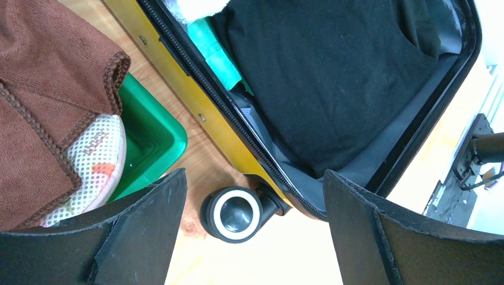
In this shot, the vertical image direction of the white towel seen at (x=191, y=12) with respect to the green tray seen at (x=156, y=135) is up.
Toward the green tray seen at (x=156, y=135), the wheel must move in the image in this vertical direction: up.
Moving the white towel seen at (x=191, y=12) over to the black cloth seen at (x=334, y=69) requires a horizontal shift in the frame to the right.
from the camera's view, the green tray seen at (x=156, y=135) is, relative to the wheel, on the left.
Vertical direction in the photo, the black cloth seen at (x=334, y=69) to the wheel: down.
